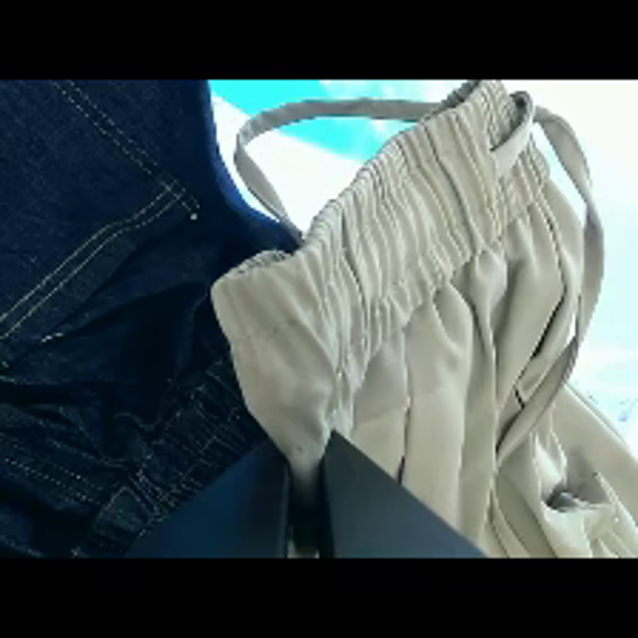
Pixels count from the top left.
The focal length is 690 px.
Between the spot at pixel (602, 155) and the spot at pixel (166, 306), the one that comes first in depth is the spot at pixel (166, 306).
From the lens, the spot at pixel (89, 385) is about 12.3 inches away.
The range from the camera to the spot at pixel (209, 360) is 13.0 inches.
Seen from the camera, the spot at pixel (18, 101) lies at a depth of 12.7 inches.
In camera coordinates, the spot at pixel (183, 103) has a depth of 14.0 inches.
